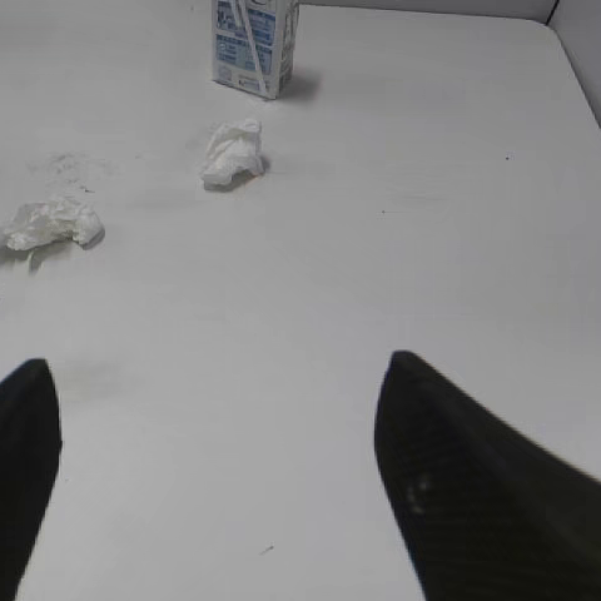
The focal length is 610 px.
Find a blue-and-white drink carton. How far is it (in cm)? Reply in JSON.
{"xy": [254, 46], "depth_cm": 47.7}
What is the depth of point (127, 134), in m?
0.475
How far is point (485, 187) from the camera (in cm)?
44.1
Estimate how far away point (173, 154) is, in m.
0.460
